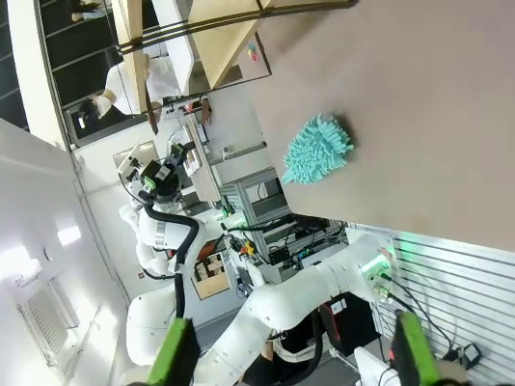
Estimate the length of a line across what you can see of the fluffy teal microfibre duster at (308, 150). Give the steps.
True span ≈ 10.6 cm
Opposite edges: (295, 137), (330, 171)
Span in pixels = √((330 − 295)² + (171 − 137)²) = 49 px
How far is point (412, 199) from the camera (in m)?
0.56
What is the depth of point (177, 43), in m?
1.61
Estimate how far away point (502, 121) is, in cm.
33.4
